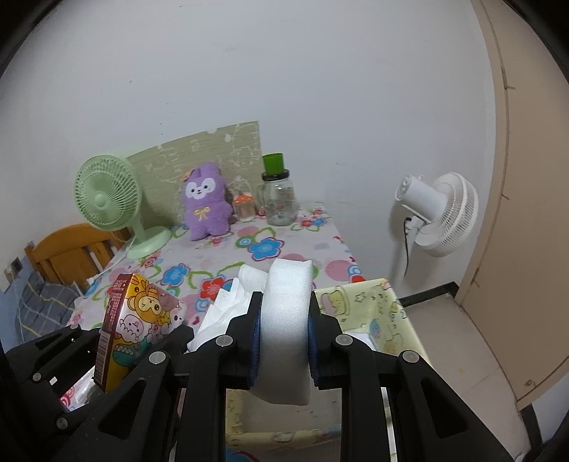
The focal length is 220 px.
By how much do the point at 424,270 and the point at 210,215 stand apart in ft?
3.345

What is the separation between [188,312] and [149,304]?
283 millimetres

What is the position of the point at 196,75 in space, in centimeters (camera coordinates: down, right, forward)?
(-49.2, -25.4, 46.4)

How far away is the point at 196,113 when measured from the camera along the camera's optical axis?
530mm

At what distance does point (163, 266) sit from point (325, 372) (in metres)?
0.533

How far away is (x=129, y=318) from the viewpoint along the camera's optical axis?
91 mm

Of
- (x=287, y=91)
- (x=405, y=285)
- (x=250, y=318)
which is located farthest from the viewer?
(x=405, y=285)

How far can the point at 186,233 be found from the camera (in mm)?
633

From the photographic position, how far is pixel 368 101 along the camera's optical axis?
0.542m

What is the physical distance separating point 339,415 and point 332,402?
0.060ft

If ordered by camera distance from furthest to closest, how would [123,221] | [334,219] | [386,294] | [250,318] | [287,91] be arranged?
[334,219]
[287,91]
[123,221]
[386,294]
[250,318]

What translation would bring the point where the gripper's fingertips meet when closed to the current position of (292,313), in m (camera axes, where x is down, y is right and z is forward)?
(-0.005, 0.003, -0.035)

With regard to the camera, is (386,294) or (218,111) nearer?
(386,294)

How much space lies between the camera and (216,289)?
0.403 m

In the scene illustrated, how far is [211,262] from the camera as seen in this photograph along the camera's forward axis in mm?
481

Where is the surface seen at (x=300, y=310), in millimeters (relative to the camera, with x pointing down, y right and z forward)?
(30, 8, 94)

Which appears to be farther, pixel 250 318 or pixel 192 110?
pixel 192 110

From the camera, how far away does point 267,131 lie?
58.4 cm

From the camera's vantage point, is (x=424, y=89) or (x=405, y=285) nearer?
(x=424, y=89)

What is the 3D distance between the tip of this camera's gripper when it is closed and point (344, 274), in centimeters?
28.8

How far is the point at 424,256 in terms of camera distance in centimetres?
90.7

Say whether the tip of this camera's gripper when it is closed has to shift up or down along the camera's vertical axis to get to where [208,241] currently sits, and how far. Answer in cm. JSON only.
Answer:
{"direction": "up", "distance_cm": 4.2}

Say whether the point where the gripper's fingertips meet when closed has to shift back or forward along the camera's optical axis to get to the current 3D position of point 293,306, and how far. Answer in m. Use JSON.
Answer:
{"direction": "back", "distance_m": 0.034}

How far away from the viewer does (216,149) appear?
596 millimetres

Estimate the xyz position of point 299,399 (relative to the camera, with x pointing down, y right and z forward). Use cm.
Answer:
(8.6, 0.9, 9.8)

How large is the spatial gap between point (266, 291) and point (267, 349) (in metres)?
0.028

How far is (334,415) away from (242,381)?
0.623 feet
